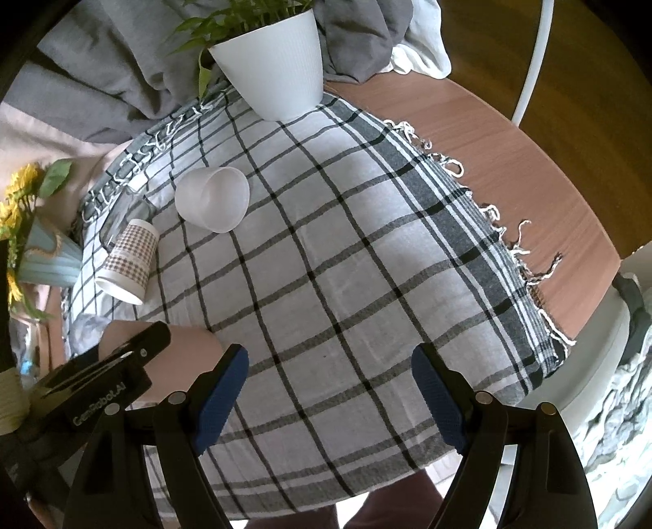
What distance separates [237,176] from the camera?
234 millimetres

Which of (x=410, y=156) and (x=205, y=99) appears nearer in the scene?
(x=410, y=156)

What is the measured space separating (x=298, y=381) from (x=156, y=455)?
0.753ft

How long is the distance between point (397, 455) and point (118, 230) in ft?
1.423

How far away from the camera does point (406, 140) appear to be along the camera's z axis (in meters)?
0.244

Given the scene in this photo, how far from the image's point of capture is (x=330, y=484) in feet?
0.539

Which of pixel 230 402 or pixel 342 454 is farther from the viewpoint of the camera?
pixel 342 454

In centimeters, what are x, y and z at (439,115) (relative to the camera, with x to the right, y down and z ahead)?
(15.0, -22.4, 26.5)

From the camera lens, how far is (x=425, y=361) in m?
0.093

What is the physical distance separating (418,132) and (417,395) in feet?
0.952

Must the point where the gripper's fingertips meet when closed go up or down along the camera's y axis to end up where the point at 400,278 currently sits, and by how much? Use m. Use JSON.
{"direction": "up", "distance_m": 0.038}

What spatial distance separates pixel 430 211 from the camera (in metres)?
0.220

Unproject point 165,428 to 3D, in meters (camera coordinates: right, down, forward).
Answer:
(-0.049, 0.045, 0.053)

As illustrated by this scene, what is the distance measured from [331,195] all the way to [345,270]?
8.3 cm

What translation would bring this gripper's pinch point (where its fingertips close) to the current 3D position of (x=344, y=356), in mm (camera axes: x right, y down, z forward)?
(11, 26, 68)

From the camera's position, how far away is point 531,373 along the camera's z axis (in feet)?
0.511

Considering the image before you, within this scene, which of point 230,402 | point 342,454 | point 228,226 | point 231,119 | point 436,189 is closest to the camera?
point 230,402

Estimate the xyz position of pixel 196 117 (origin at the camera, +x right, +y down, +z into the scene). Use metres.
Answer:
(-0.249, -0.305, 0.349)

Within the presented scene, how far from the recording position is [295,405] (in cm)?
19.2

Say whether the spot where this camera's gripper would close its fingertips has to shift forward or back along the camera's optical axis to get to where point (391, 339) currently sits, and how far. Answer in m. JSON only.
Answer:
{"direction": "forward", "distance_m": 0.065}

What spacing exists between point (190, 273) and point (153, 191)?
20.4cm

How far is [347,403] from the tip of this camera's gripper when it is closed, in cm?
8.5

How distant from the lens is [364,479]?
0.528 ft

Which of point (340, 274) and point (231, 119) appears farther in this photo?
point (231, 119)

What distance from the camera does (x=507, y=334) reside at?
173mm

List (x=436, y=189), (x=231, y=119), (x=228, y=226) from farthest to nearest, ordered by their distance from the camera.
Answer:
(x=231, y=119) > (x=228, y=226) > (x=436, y=189)

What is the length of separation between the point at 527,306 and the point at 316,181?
24.8cm
